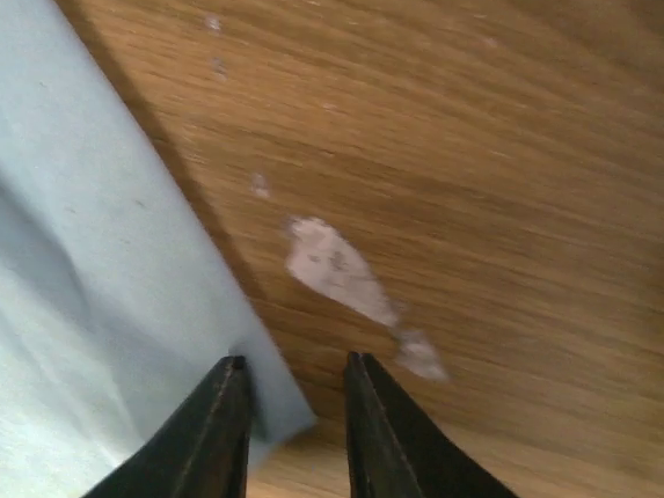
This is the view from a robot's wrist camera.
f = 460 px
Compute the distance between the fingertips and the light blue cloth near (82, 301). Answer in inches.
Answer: about 1.9 in
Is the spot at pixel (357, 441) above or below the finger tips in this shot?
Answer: below
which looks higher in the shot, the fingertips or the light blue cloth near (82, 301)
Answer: the light blue cloth near (82, 301)
